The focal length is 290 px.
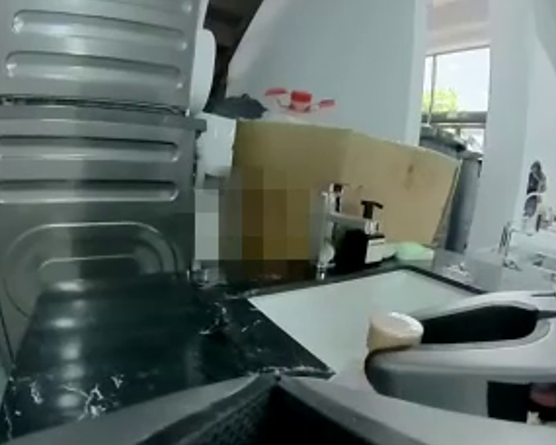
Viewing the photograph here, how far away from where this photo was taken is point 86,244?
603 mm

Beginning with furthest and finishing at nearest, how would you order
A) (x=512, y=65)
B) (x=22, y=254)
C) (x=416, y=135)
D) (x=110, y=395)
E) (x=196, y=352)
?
(x=512, y=65), (x=416, y=135), (x=22, y=254), (x=196, y=352), (x=110, y=395)

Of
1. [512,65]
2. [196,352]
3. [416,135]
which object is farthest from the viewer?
[512,65]

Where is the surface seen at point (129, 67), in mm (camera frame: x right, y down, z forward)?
(-326, -346, 573)

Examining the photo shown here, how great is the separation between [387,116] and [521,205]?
1.060 metres

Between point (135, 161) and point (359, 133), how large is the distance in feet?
1.655

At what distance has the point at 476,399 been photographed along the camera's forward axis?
9.3cm

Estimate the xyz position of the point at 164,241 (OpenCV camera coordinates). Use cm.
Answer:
(-28.3, 4.5, 70.8)

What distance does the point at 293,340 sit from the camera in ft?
1.021

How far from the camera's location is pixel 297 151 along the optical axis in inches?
28.79

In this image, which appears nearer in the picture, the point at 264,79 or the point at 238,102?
the point at 238,102

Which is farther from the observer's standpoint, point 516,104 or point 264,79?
point 264,79

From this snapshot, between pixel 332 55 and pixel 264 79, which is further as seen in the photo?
pixel 264 79

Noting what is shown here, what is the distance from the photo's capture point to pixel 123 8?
0.530 metres

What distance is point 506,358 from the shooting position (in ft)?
0.302

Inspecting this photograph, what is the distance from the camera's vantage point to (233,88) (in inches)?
91.37

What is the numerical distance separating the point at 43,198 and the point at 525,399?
75.7 cm

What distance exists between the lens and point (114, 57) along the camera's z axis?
549mm

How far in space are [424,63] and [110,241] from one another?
49.89 inches

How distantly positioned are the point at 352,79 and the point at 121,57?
1017 millimetres

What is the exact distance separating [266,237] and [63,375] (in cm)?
67.2

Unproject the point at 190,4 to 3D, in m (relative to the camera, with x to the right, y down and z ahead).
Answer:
(-0.210, -0.527, 0.608)

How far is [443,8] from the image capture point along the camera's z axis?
3417 millimetres
